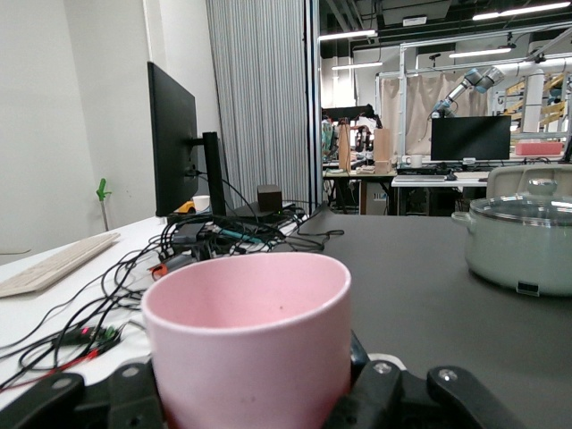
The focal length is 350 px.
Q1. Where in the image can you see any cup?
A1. (246, 345)

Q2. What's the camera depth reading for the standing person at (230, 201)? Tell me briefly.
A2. This image doesn't seem to have a standing person in it.

